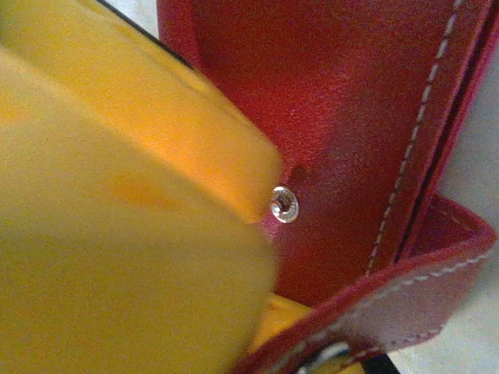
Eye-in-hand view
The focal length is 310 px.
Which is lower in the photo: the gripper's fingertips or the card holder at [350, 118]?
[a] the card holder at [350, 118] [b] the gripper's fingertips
[b]
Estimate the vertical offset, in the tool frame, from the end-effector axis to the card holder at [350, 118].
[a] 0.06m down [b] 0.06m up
[b]
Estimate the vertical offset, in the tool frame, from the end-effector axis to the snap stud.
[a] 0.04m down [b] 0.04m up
[b]
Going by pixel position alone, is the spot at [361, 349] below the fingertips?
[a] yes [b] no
[a]
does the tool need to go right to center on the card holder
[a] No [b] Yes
[b]
